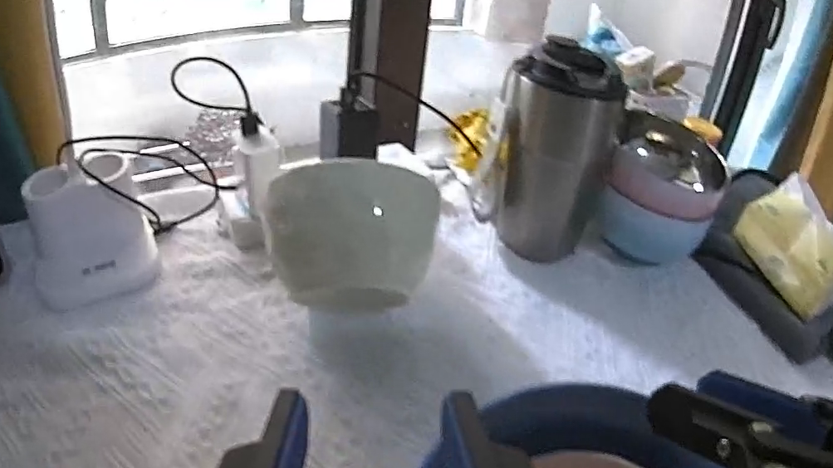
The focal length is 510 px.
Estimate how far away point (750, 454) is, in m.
0.10
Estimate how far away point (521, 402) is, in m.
0.20
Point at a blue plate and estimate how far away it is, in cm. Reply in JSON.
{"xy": [555, 416], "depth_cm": 20.6}
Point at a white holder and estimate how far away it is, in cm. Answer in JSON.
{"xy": [98, 251], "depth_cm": 34.6}
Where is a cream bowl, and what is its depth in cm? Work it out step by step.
Location: (352, 229)
Opposite edges: (266, 235), (435, 235)
Size in pixels = 435 - 266 = 169 px
Physical size ~ 10.0 cm
Distance = focal length * physical size / size in pixels = 510 * 10.0 / 169 = 30.2 cm
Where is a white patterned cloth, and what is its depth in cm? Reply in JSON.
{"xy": [121, 402], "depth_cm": 27.2}
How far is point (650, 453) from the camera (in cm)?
19.8
